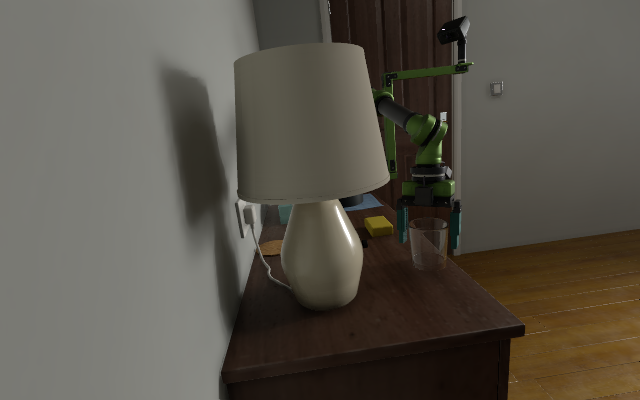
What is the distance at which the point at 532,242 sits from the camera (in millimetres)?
2426

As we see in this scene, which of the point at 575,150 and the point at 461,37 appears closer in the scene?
the point at 461,37

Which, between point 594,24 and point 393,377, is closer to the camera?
point 393,377

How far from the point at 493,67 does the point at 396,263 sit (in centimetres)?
199.7

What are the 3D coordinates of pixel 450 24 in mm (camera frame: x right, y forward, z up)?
(460, 1088, 618)

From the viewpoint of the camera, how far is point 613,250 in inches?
86.51

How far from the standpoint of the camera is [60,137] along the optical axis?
0.196m

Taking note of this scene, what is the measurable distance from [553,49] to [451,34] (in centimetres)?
156.3

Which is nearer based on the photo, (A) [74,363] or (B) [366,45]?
(A) [74,363]

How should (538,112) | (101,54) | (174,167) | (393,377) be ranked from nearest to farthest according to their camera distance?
(101,54)
(174,167)
(393,377)
(538,112)

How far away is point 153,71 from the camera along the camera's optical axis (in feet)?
1.136

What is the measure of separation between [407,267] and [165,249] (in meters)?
0.495

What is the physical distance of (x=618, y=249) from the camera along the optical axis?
220.3 centimetres

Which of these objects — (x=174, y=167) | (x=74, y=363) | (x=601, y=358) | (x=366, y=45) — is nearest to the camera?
(x=74, y=363)

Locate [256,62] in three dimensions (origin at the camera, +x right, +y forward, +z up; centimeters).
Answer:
(-8.4, 41.0, 18.2)

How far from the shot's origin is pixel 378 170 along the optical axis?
45.9 cm

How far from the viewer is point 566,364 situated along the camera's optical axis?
4.345 feet

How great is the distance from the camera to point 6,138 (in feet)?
0.523

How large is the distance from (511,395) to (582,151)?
1.948 m

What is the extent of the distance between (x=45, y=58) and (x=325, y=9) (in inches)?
79.65

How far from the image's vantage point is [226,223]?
1.904 feet

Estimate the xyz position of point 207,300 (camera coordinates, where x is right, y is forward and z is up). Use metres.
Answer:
(-0.155, 0.425, -0.138)

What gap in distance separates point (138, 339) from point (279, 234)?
2.274 ft
